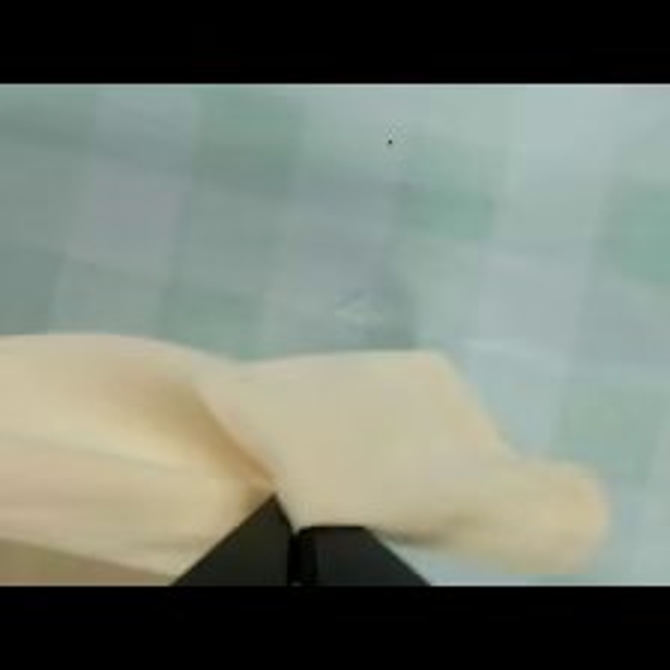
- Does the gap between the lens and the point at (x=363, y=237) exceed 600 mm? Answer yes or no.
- no
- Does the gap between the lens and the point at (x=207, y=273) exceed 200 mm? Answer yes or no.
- yes
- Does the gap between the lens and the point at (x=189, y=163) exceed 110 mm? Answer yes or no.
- yes
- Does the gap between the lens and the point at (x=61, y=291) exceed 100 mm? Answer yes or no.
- yes
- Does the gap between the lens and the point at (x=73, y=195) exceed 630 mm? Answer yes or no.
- no
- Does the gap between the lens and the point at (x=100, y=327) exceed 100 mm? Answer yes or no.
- yes
